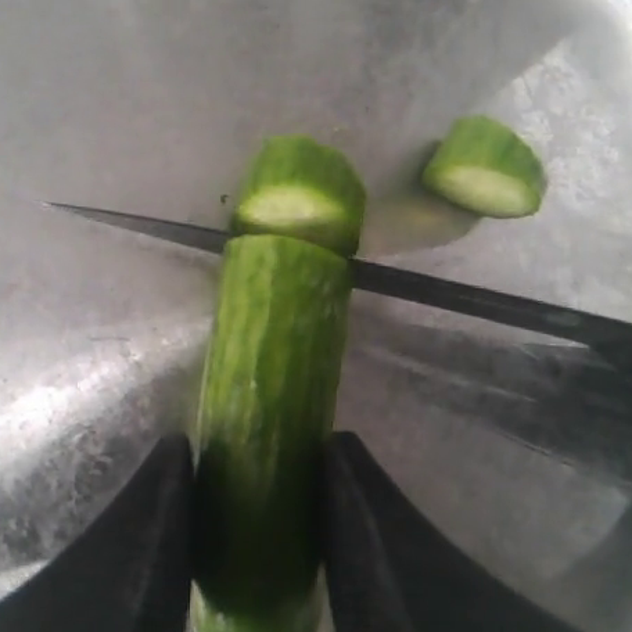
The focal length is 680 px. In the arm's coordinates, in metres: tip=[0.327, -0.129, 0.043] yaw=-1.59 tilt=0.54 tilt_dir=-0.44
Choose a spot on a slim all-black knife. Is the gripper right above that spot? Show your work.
Slim all-black knife: at (445, 294)
Spot straight below the gripper: (257, 484)
Error right in the picture ≈ 0.047 m
Error up in the picture ≈ 0.037 m
Picture right, in the arm's axes = (cos(yaw), sin(yaw)) = (cos(-1.59), sin(-1.59)) = (-0.019, -1.000)
Picture up, in the arm's axes = (-sin(yaw), cos(yaw)) = (1.000, -0.019)
Move = error right × picture right + error up × picture up = 0.047 × (-0.019, -1.000) + 0.037 × (1.000, -0.019) = (0.036, -0.048) m
Goal = tip + move = (0.327, -0.129) + (0.036, -0.048) = (0.363, -0.177) m
Distance to move = √(0.036² + (-0.048)²) = 0.060 m
Lined up (within 0.02 m)? 0.060 ≥ 0.02, so no
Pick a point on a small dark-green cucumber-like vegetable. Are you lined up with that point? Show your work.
Small dark-green cucumber-like vegetable: at (272, 417)
Spot straight below the gripper: (257, 484)
Error right in the picture ≈ -0.002 m
Error up in the picture ≈ 0.012 m
Picture right, in the arm's axes = (cos(yaw), sin(yaw)) = (cos(-1.59), sin(-1.59)) = (-0.019, -1.000)
Picture up, in the arm's axes = (-sin(yaw), cos(yaw)) = (1.000, -0.019)
Move = error right × picture right + error up × picture up = -0.002 × (-0.019, -1.000) + 0.012 × (1.000, -0.019) = (0.012, 0.002) m
Goal = tip + move = (0.327, -0.129) + (0.012, 0.002) = (0.339, -0.127) m
Distance to move = √(0.012² + 0.002²) = 0.012 m
Lined up (within 0.02 m)? 0.012 < 0.02, so yes
